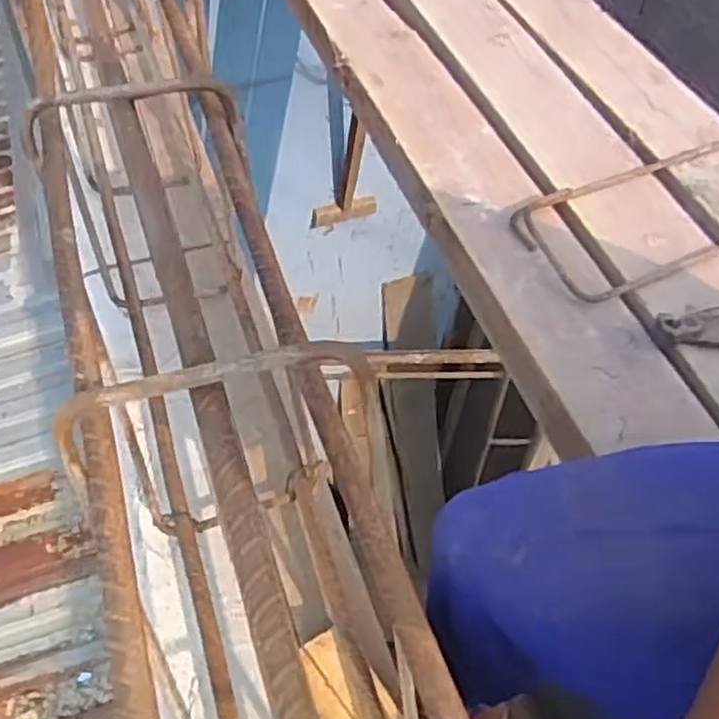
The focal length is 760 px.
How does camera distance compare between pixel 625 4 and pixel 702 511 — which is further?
pixel 625 4

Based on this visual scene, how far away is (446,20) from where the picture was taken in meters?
0.952

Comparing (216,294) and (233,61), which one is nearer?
(216,294)

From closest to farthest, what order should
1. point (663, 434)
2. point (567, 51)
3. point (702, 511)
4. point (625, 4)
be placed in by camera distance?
point (702, 511) < point (663, 434) < point (567, 51) < point (625, 4)

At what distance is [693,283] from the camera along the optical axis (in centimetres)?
69.9

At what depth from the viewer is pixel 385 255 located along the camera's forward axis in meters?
2.615

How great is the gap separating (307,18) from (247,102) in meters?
1.027

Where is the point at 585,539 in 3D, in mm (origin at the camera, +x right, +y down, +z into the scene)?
(137, 109, 470)

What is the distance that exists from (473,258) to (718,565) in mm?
362

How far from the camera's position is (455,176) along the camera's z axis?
2.567 feet

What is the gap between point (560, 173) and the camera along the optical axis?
2.569 feet

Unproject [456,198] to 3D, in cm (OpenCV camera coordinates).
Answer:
(9.5, -16.0, 76.1)

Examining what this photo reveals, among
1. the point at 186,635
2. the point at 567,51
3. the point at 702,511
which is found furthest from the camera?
the point at 567,51

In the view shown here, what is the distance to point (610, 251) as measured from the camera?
2.365 feet

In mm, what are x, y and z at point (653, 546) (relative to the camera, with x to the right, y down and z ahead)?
(169, 108, 449)

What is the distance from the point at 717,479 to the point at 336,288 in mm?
2231

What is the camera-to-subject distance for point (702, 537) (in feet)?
1.448

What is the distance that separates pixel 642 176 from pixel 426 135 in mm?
224

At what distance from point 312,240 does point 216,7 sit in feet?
2.648

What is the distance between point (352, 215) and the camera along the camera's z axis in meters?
2.437

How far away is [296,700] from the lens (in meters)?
0.209

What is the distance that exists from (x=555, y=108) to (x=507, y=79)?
68 millimetres

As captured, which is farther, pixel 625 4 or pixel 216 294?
pixel 625 4
